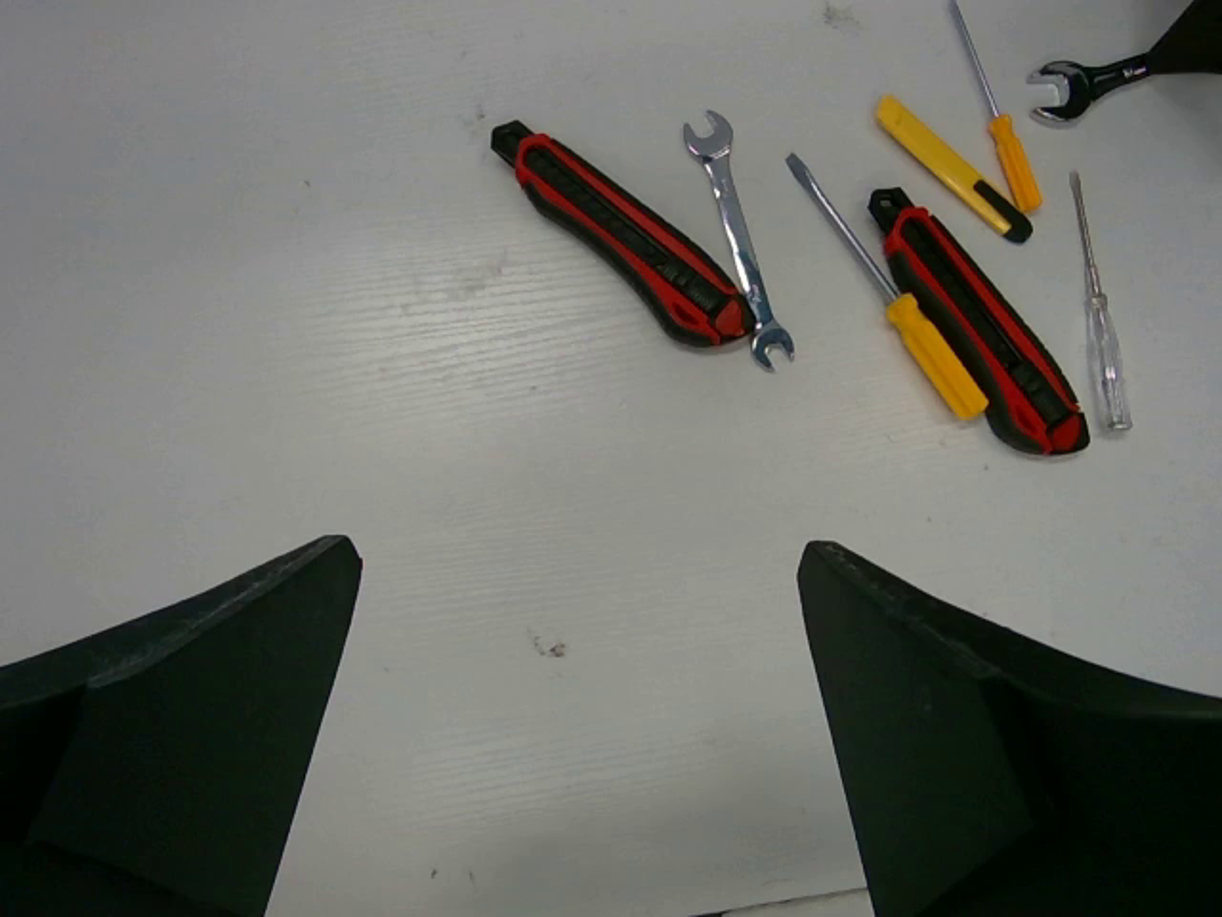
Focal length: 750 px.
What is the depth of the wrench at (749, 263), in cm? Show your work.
Physical span ≈ 11.3 cm
Endpoints: (709, 137), (775, 346)
Apparent span = √((775 - 709)² + (346 - 137)²) = 219 px
Distance = focal length × physical span / apparent span = 750 × 11.3 / 219 = 38.7 cm
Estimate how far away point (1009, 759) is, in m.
0.073
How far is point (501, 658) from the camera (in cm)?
36.5
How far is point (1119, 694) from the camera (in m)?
0.071
